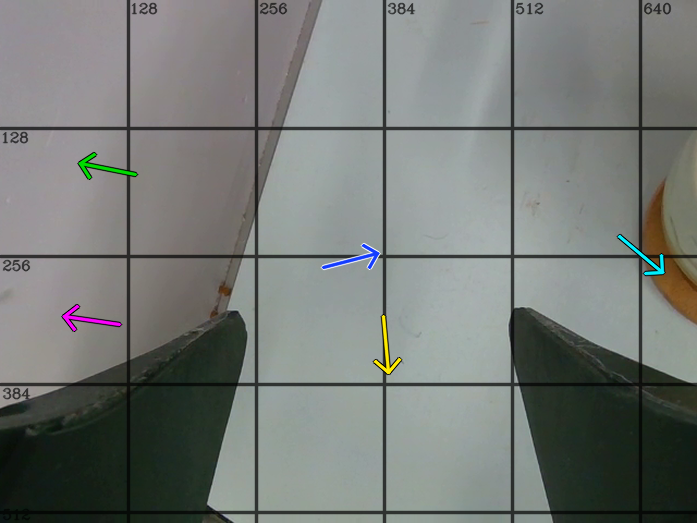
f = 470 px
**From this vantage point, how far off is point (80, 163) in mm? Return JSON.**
{"result_mm": 262}

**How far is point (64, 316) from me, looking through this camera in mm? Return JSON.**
{"result_mm": 281}

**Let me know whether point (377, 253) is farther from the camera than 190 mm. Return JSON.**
{"result": true}

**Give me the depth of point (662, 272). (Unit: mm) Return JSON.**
{"result_mm": 199}

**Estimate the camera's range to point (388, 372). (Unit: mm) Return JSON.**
{"result_mm": 260}

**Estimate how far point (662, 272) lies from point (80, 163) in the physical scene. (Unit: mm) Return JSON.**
{"result_mm": 298}

